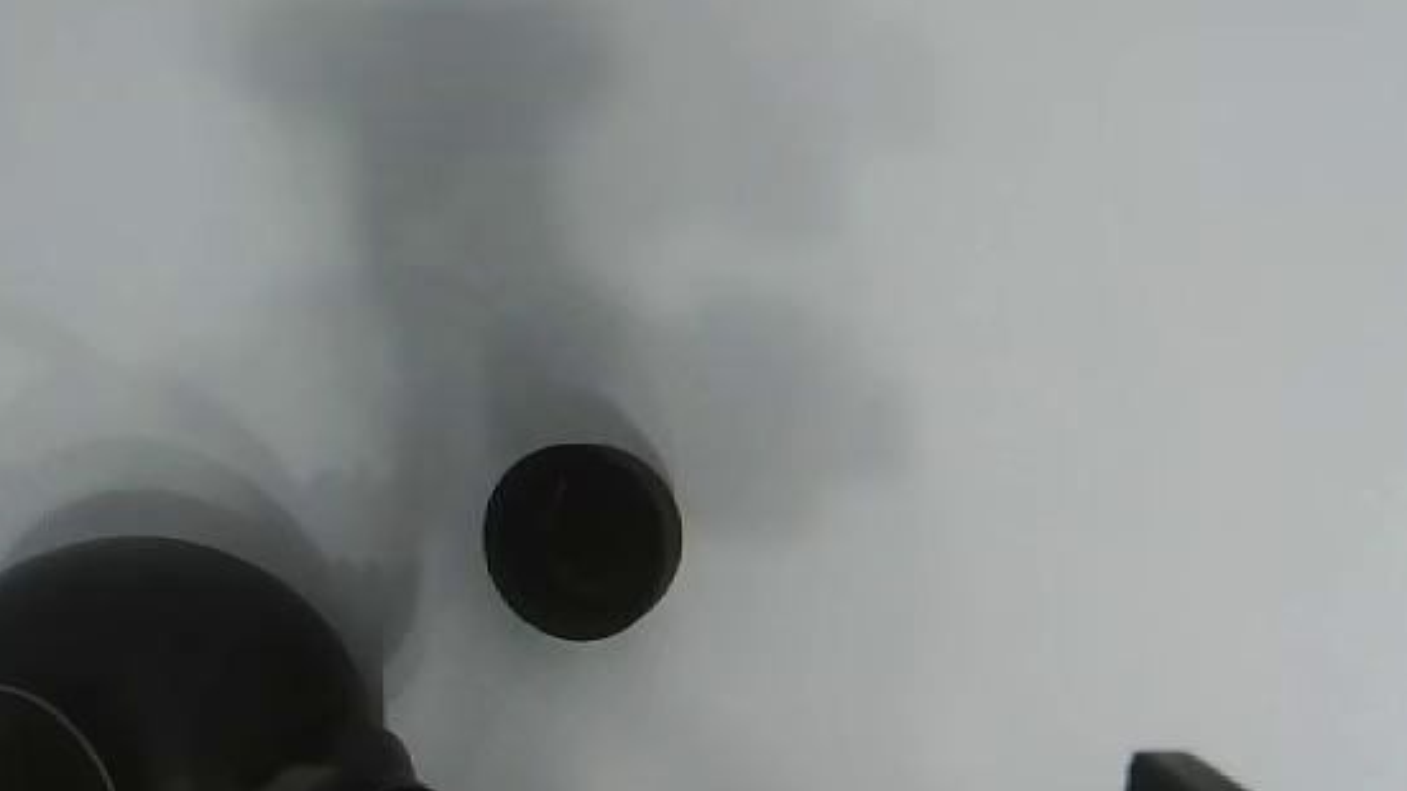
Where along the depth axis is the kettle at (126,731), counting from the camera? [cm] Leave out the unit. 27.6
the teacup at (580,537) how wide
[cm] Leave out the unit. 4.9
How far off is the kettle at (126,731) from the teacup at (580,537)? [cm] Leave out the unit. 11.2
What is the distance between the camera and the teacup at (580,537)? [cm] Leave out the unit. 32.4
